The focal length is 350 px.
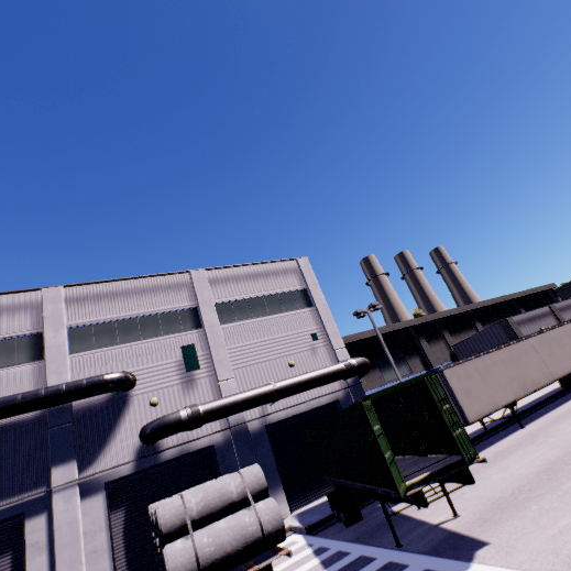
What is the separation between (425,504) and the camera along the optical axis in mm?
7909

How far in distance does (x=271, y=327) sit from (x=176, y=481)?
987 cm

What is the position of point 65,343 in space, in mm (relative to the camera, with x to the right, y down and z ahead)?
(-11404, 3049, 18753)

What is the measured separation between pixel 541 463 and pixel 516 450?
310 cm

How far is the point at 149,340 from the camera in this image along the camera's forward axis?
2041cm

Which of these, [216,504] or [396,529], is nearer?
[216,504]

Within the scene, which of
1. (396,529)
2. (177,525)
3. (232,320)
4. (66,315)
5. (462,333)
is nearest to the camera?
(177,525)

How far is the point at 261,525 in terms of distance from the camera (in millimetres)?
7438

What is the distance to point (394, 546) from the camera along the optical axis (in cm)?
966

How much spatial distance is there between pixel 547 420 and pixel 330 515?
11589 millimetres

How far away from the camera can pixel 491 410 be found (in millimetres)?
17266

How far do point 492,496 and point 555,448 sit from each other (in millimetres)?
4092

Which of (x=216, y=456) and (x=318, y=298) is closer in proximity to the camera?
(x=216, y=456)

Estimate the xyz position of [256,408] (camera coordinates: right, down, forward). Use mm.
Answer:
(-1618, 7087, 20486)

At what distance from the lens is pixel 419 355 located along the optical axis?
130 ft

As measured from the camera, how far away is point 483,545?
7707 millimetres

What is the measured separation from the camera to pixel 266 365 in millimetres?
21963

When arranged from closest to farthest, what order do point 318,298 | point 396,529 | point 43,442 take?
point 396,529 < point 43,442 < point 318,298

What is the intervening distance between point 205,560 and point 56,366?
15013mm

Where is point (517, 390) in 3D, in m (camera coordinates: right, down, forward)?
(12.34, 5.59, 18.54)

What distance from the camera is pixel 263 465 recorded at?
19136 mm

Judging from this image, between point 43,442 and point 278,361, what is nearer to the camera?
point 43,442

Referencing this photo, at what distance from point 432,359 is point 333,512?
28.3m
